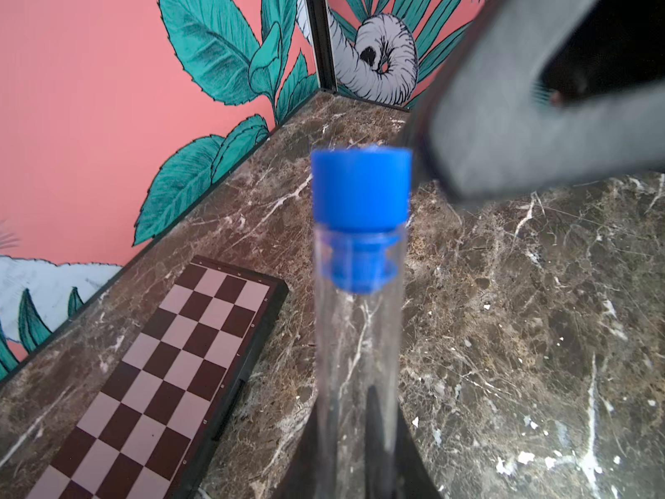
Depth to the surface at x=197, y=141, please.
515 mm
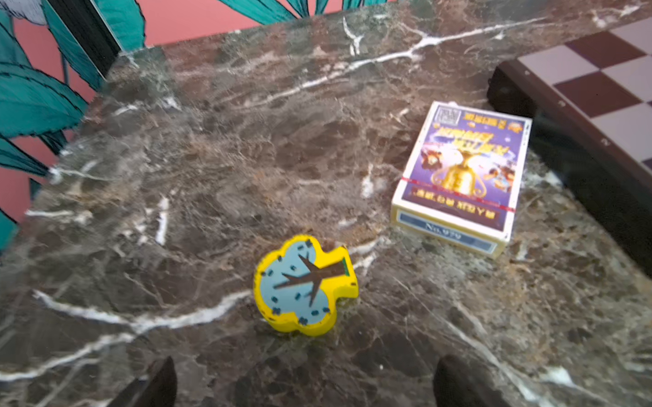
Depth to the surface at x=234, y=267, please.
188 mm
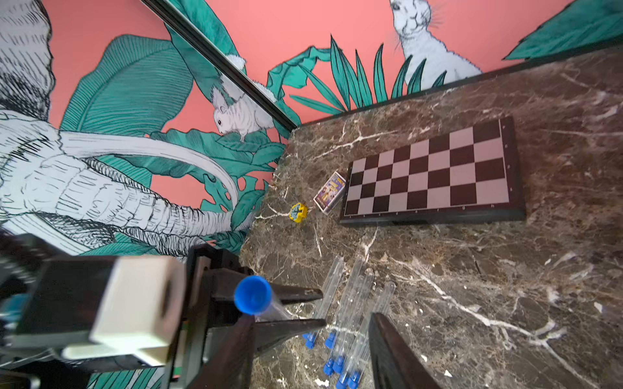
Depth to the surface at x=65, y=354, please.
83 mm
